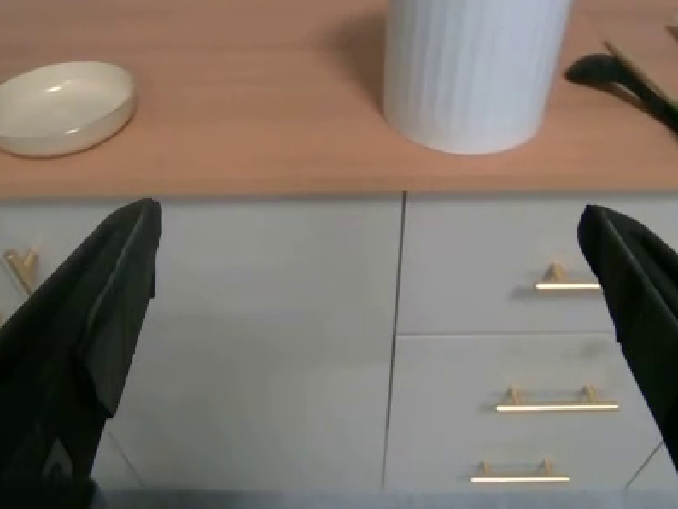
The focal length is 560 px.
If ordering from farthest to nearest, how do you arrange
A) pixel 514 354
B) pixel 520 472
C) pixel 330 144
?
pixel 520 472 > pixel 514 354 > pixel 330 144

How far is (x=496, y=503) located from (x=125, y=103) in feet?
2.917

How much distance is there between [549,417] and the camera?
2.478ft

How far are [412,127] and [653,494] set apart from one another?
89.4 centimetres

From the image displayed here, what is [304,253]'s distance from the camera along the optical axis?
51.2 centimetres

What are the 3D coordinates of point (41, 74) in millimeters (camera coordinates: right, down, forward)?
(-276, -168, 510)

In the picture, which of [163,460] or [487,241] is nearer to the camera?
[487,241]

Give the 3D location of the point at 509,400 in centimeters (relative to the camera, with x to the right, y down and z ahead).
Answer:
(21.6, 18.4, 71.9)

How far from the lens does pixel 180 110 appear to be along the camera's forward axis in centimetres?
49.0

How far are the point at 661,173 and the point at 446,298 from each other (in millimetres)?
219

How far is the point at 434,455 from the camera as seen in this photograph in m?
0.841

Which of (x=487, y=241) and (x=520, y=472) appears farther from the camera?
(x=520, y=472)

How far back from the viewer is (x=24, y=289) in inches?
21.82

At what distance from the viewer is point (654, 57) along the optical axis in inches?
22.41

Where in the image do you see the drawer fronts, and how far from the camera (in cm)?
(557, 388), 70.0 cm

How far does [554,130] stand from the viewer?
1.551 ft

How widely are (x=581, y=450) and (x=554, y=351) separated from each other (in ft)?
0.930

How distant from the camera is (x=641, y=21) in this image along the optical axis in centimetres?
63.2
